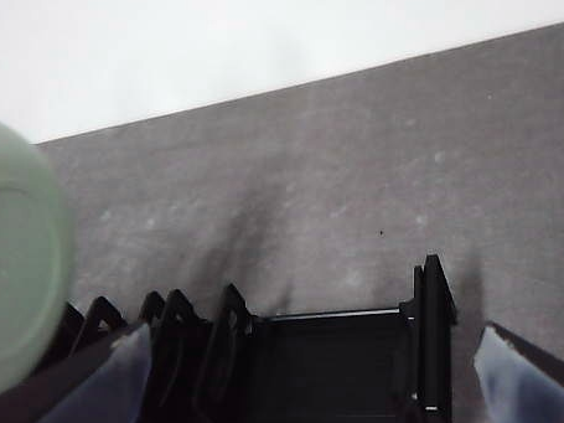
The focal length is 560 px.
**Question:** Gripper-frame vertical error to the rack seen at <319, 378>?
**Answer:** Down by 20.6 centimeters.

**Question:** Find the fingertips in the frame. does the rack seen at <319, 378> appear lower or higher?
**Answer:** Lower.

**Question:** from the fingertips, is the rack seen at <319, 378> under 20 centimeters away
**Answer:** No.

